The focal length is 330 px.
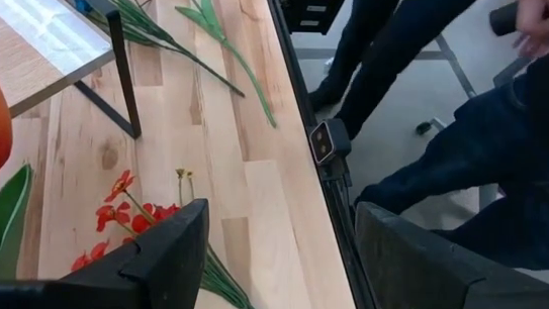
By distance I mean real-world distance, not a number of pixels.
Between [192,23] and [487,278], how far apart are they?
51.1 cm

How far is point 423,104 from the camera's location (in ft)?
5.942

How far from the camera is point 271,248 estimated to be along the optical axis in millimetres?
369

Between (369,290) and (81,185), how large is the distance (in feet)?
1.127

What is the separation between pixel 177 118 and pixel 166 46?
0.379ft

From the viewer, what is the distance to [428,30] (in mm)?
894

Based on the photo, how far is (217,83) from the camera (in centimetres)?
45.5

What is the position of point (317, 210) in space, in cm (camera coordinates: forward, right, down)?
(40.7, 5.3, 6.9)

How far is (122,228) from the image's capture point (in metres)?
0.332

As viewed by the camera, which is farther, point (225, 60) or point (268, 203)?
point (225, 60)

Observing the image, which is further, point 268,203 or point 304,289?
point 268,203

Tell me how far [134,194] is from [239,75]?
0.222 metres

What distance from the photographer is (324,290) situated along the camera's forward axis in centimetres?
36.3

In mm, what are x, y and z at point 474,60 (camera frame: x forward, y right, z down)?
(2133, 1264, -598)

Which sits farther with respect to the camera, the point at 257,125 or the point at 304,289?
the point at 257,125

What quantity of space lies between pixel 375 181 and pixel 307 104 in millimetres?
1104

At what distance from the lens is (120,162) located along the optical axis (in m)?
0.368

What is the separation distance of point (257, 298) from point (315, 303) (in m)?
0.066

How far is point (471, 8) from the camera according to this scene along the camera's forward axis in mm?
2411

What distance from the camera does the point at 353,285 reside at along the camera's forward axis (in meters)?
0.374

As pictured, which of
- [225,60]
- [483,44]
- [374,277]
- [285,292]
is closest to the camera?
[374,277]

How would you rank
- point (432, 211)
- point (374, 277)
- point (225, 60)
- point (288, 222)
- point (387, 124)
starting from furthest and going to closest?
1. point (387, 124)
2. point (432, 211)
3. point (225, 60)
4. point (288, 222)
5. point (374, 277)

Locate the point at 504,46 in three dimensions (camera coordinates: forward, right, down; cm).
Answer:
(228.5, 154.6, -72.6)
